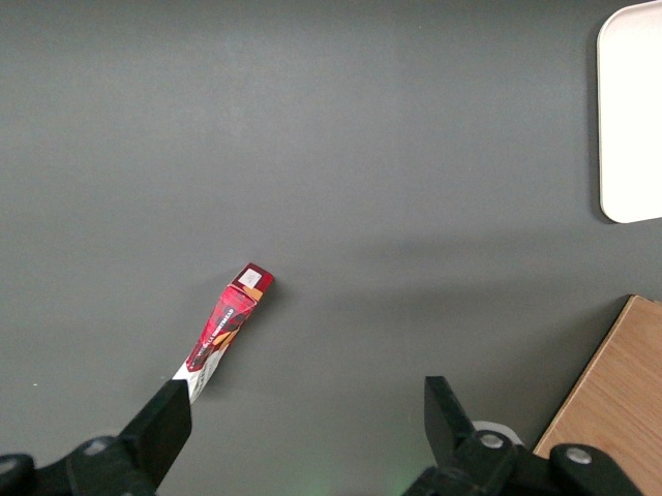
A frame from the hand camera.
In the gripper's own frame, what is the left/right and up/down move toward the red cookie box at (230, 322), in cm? 11.1 centimetres left; 8.3 centimetres down
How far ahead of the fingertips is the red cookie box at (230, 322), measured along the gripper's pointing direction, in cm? 30.9 centimetres
